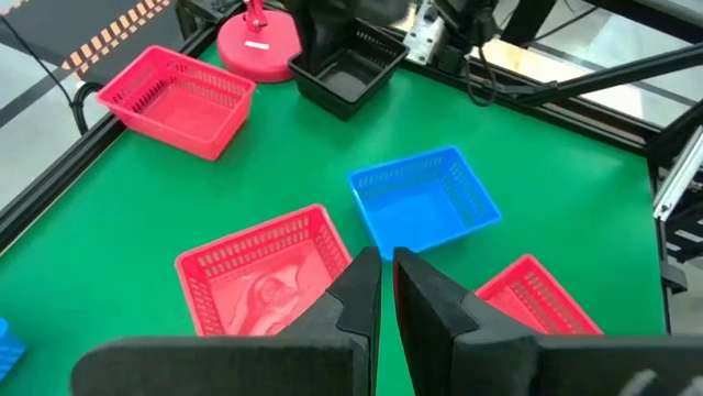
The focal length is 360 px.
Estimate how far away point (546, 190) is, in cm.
50.6
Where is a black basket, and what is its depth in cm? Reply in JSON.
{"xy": [346, 76], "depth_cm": 55.4}
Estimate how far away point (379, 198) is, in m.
0.46
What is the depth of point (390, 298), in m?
0.40
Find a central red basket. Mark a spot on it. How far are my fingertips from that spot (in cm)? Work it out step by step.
Where the fingertips would meet: pixel (387, 263), depth ≈ 11.0 cm
Central red basket: pixel (264, 274), depth ≈ 38.9 cm
Ahead = object depth - fingertip depth = 38.9 - 11.0 = 27.9 cm
Right of the fingertips ≈ -10.9 cm
Down from the fingertips ≈ 6.1 cm
Distance = √(ahead² + right² + down²) = √(27.9² + (-10.9)² + 6.1²) = 30.6 cm
